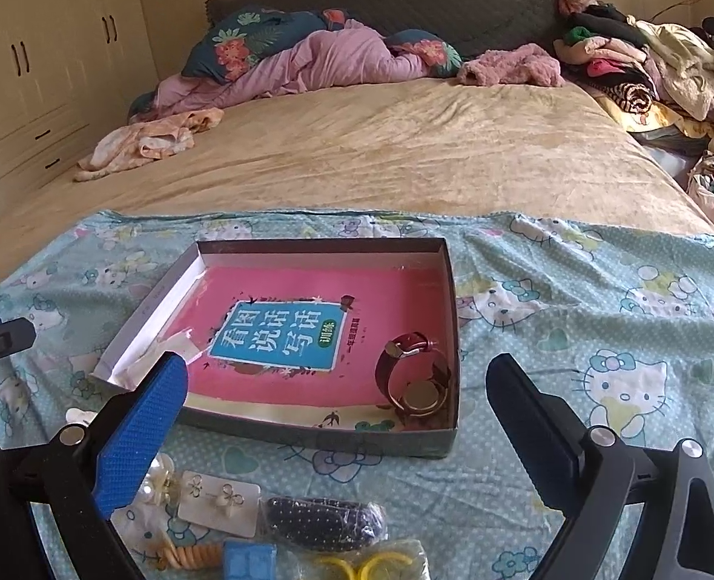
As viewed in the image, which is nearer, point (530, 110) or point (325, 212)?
point (325, 212)

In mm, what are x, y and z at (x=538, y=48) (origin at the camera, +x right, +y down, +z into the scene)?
(793, -996, 1196)

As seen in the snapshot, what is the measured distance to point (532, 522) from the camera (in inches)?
7.36

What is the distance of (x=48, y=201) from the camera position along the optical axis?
2.672 ft

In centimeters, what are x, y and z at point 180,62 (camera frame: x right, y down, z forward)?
(-132.9, -169.5, 219.1)

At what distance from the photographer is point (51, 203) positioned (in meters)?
0.784

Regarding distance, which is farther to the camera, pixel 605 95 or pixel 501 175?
pixel 605 95

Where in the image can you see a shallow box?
(446,293)

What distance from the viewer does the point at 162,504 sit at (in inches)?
8.70

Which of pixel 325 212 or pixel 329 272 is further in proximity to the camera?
pixel 325 212

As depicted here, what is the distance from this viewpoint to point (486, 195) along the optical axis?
529 millimetres

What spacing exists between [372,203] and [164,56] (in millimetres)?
2776

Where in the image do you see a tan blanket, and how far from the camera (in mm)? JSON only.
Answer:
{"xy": [400, 147], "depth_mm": 702}

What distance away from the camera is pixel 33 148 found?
146.6 cm

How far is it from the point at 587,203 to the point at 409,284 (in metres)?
0.338

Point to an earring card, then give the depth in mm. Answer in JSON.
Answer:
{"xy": [218, 504], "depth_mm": 213}

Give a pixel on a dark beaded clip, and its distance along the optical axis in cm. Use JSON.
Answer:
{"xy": [326, 523], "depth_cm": 19.7}

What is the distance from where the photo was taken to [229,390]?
297 mm

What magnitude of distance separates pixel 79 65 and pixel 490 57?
8.067 ft

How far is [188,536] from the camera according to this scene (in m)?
0.203

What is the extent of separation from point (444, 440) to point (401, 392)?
0.066 m

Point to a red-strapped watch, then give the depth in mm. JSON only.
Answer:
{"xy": [408, 376], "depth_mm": 293}
